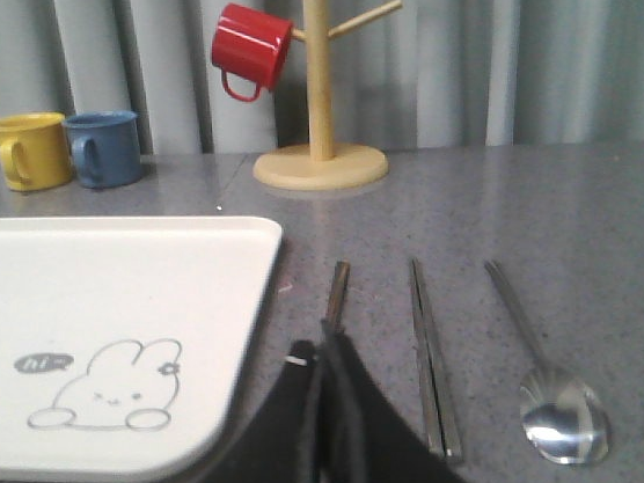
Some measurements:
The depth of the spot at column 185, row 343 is 32cm.
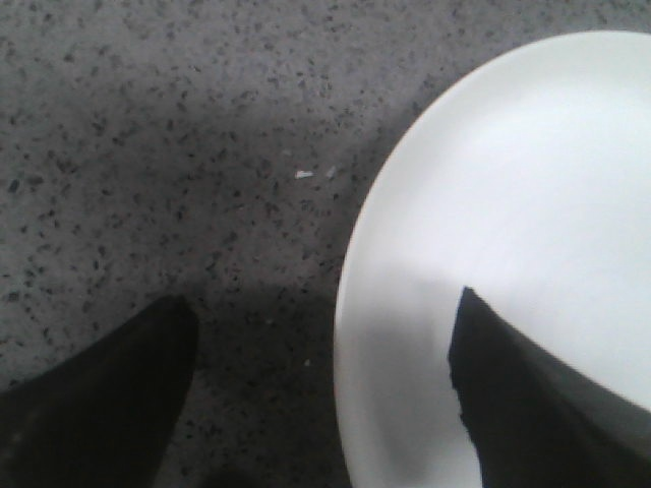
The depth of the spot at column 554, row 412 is 7cm.
